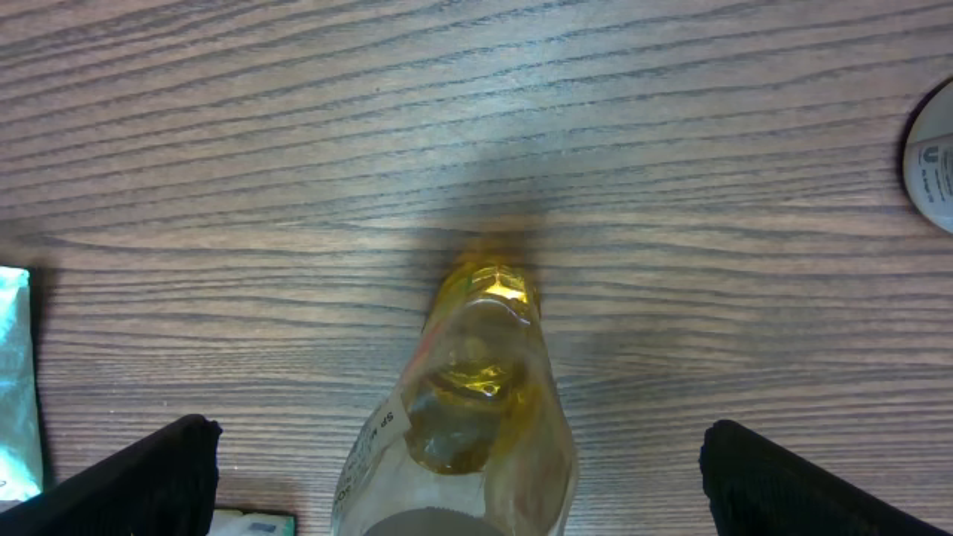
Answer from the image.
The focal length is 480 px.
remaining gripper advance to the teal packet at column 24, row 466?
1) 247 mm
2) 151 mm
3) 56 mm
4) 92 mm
4
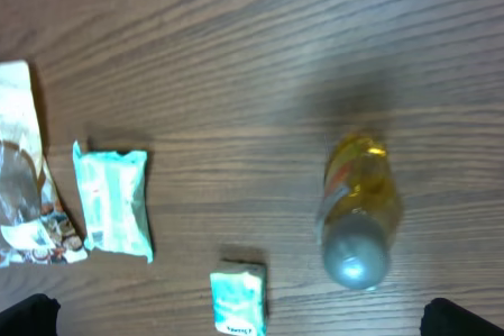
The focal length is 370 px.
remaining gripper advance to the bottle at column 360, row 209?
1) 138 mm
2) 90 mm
2
